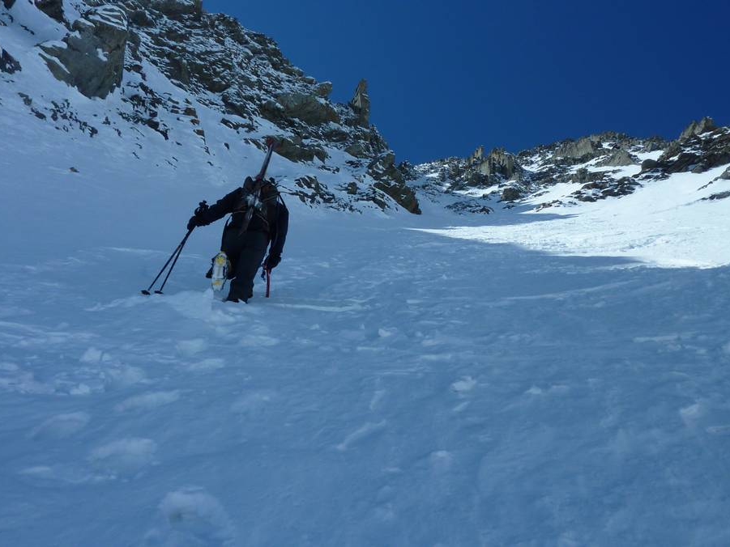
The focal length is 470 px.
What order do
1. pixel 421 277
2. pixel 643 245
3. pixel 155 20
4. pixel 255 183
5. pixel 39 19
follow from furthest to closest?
pixel 155 20
pixel 39 19
pixel 643 245
pixel 421 277
pixel 255 183

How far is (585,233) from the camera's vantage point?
16920mm

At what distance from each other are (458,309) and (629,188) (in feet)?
200

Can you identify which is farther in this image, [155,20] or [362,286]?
[155,20]

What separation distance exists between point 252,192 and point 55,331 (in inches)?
126

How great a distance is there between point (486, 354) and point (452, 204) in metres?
72.7

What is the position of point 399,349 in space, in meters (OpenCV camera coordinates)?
(0.34, 0.71, 4.42)

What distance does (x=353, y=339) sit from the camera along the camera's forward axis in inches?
189

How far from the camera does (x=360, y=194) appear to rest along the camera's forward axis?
39.3 m

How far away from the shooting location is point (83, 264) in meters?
6.80

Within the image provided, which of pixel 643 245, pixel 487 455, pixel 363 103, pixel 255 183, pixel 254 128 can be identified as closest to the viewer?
pixel 487 455

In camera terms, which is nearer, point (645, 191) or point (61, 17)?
point (61, 17)

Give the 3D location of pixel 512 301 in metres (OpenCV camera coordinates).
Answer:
(2.03, 0.39, 6.33)

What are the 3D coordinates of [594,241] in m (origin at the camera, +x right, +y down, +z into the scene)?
(6.85, -0.95, 13.55)

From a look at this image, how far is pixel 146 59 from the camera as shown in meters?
38.4

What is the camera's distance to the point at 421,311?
593cm

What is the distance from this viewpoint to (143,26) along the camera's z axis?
44.9 metres

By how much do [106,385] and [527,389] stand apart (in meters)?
2.87

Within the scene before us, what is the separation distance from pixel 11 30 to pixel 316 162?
942 inches

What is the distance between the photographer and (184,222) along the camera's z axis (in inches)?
549

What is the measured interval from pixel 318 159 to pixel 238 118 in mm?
8550

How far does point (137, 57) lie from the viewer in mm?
34152
